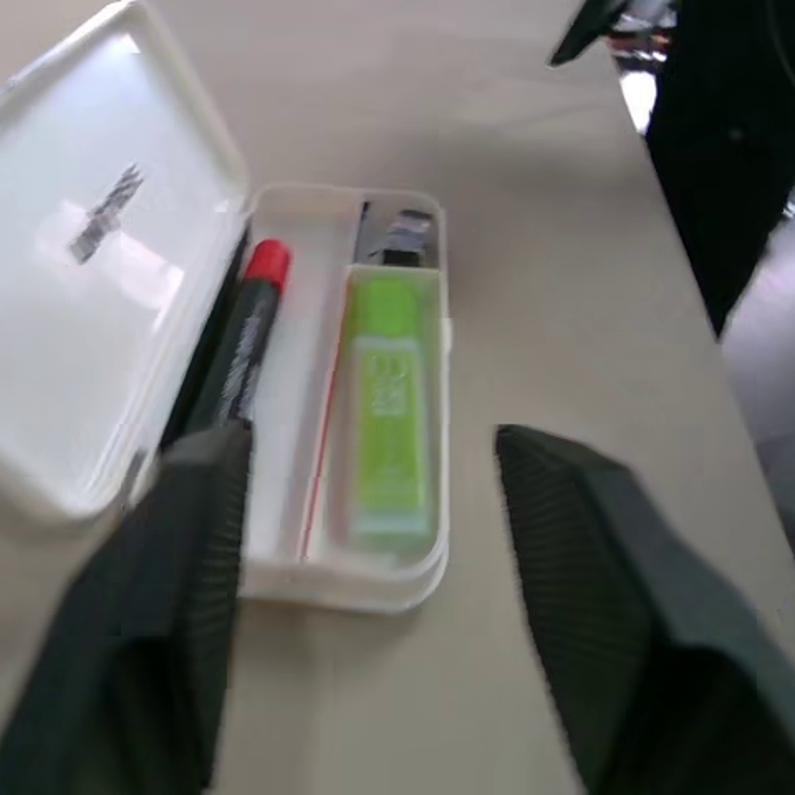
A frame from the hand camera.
Tell me the width of the lime-green highlighter in the real world.
Side to side, the width of the lime-green highlighter is about 0.023m.
Depth estimate for the lime-green highlighter, please.
The distance between the lens and the lime-green highlighter is 0.175m.
